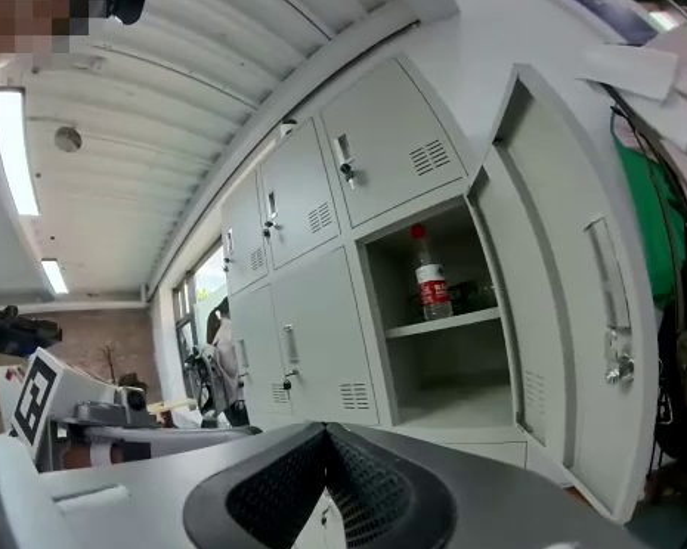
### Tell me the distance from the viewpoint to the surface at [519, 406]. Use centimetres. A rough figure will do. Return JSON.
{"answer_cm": 28}

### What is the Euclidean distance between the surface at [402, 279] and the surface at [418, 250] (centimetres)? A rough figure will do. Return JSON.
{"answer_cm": 18}

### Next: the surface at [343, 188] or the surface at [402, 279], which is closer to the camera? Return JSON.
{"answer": "surface at [343, 188]"}

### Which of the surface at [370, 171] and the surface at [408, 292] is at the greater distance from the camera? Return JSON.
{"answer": "surface at [408, 292]"}

